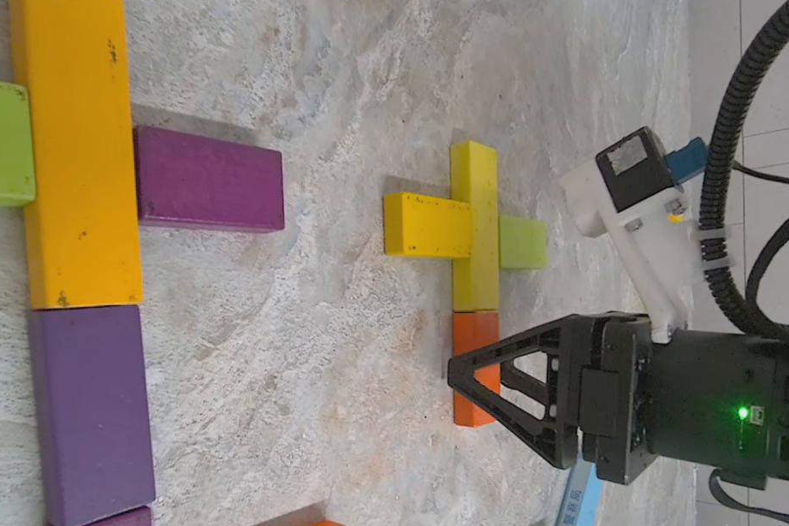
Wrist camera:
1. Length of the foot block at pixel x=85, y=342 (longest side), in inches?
I'd put the foot block at pixel x=85, y=342 at 2.3 inches.
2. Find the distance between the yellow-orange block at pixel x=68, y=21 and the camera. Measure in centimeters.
The camera is 16.4 centimeters from the yellow-orange block at pixel x=68, y=21.
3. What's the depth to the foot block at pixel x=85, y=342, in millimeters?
Roughly 168 millimeters.
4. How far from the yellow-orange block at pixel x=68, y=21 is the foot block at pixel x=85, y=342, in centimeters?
About 8.6 centimeters apart.
